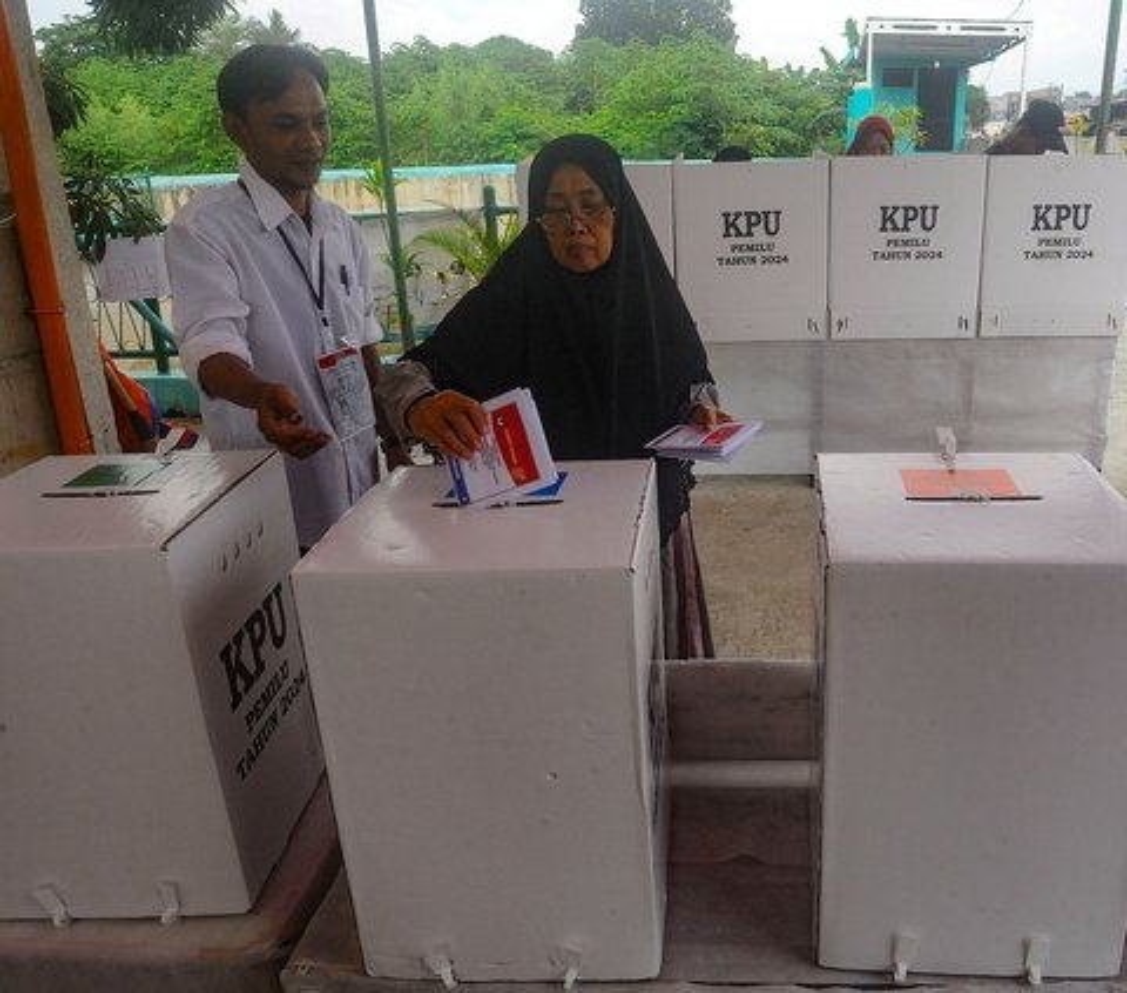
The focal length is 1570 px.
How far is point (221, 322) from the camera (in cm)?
265.7
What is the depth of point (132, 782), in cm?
190.9
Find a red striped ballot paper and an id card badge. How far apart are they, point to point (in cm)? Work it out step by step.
Red striped ballot paper: at (505, 454), depth ~ 189.5 cm
Id card badge: at (346, 390), depth ~ 281.1 cm
Difference in the image plane ~ 34.8 cm
Depth difference = 281.1 - 189.5 = 91.6 cm
Straight-line distance = sqrt(difference in the image plane**2 + depth difference**2) = sqrt(34.8**2 + 91.6**2) = 98.0 cm
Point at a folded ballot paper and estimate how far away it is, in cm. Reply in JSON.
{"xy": [705, 440], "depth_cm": 224.3}
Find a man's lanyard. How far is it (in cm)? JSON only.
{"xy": [306, 278], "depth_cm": 283.1}
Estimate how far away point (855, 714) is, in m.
1.734
